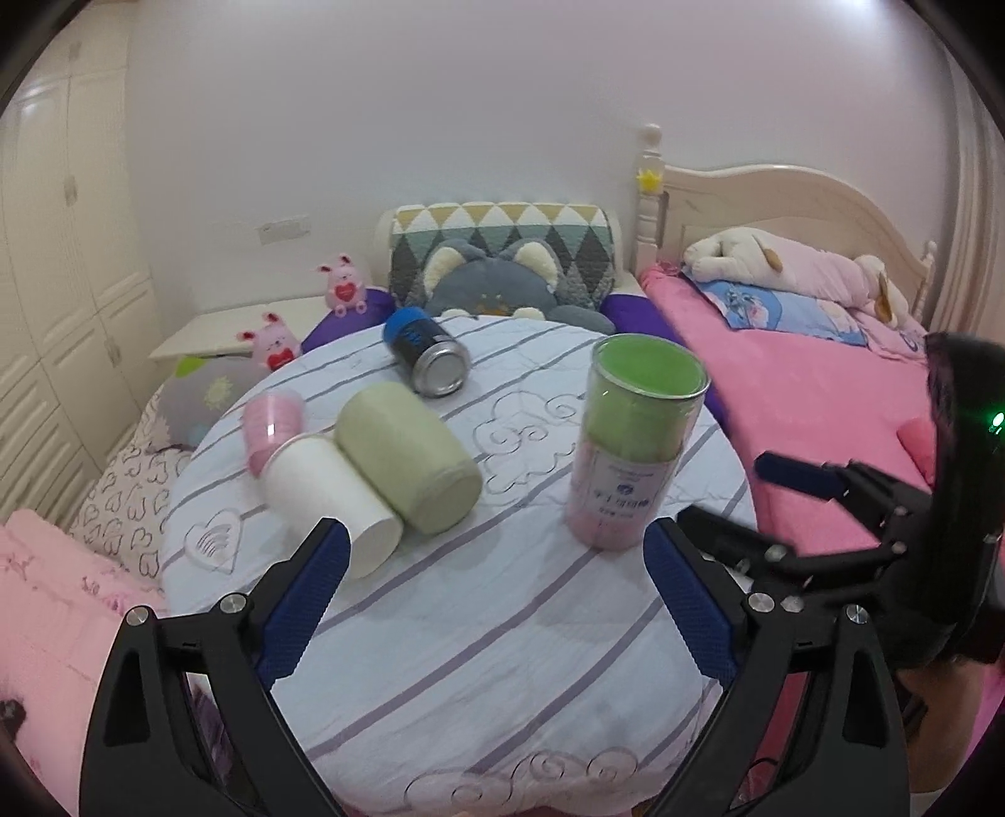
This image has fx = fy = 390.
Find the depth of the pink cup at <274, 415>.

roughly 29.7 centimetres

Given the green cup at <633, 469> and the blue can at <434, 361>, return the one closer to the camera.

the green cup

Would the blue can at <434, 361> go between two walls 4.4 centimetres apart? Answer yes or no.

no

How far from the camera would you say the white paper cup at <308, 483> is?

roughly 22.4 centimetres

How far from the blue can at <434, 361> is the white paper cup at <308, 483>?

roughly 18.3 centimetres

